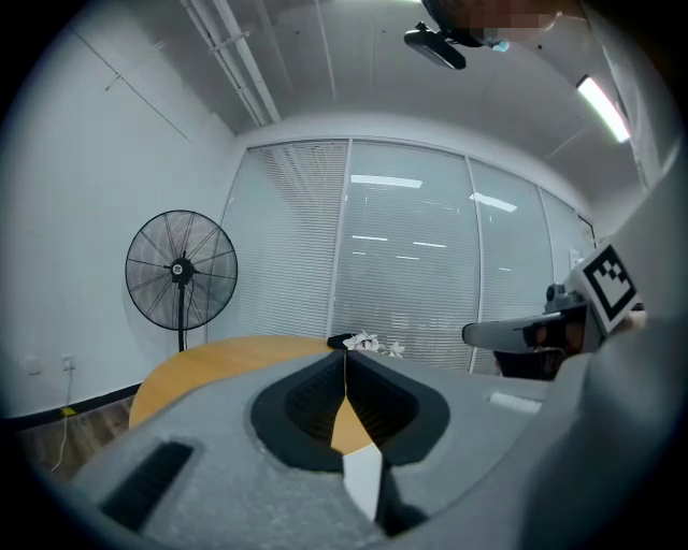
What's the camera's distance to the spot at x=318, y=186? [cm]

122.1 cm.

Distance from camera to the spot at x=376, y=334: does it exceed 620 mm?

Yes.

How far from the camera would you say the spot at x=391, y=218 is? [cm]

113.7 cm.

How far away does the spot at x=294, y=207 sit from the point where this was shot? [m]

1.211 m.

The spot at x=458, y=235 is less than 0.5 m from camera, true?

No.

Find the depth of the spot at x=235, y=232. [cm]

122.6 cm.

